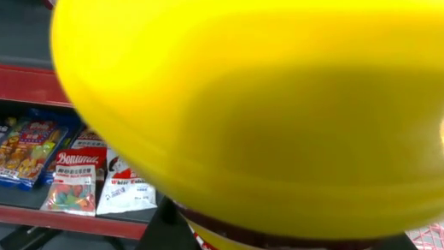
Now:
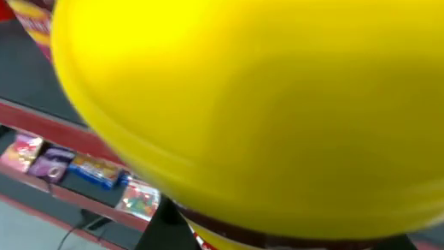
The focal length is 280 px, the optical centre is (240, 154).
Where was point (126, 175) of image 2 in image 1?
[51, 171]
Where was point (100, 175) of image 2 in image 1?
[15, 176]
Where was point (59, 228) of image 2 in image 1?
out of view
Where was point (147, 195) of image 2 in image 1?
[78, 187]
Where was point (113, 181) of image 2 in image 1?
[34, 179]
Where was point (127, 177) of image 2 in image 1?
[52, 173]
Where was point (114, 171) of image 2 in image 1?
[34, 169]
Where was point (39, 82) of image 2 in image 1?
out of view
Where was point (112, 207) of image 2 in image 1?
[35, 209]
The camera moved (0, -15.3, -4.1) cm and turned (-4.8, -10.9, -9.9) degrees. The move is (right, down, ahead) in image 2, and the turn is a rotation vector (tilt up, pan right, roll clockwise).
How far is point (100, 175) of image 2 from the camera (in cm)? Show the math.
In image 1: (15, 176)
Lens distortion: small
With the camera's turn undone = (15, 176) rotated by (4.8, 10.9, 9.9) degrees = (93, 121)
Shift in y = 121 − 175 = -54 px
Pixels from centre = 121 − 154 = -33 px
Depth = (focal length × move down − pixels from centre × move ahead) ÷ shift = (280 × (-15.3) − (-33) × (-4.1)) ÷ (-54) = (-4284 − 135.3) ÷ (-54) = -4419.3 ÷ (-54) = 81.8 cm
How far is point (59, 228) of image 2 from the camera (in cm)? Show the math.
In image 1: out of view, so can't triangulate
Estimated depth ≈ 122.3 cm
